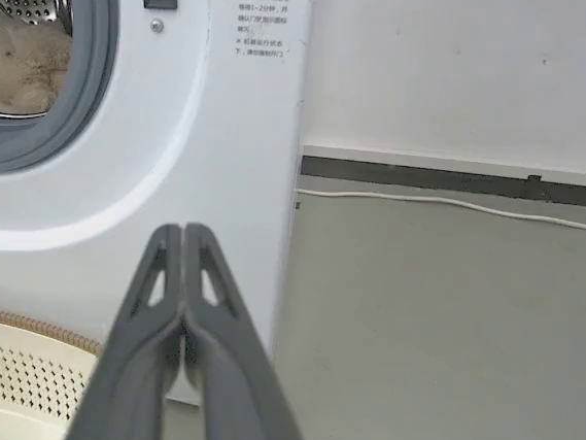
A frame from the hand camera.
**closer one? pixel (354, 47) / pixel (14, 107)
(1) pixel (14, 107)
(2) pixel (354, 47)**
(1) pixel (14, 107)

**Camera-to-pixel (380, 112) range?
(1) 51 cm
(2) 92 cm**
(2) 92 cm

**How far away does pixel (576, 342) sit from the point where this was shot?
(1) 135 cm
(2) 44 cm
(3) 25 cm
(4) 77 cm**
(4) 77 cm

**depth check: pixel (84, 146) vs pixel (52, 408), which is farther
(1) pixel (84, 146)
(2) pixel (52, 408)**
(2) pixel (52, 408)

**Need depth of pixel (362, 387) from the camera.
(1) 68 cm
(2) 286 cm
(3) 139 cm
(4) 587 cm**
(1) 68 cm

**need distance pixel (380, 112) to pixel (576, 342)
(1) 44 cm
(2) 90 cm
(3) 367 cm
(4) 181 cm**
(1) 44 cm

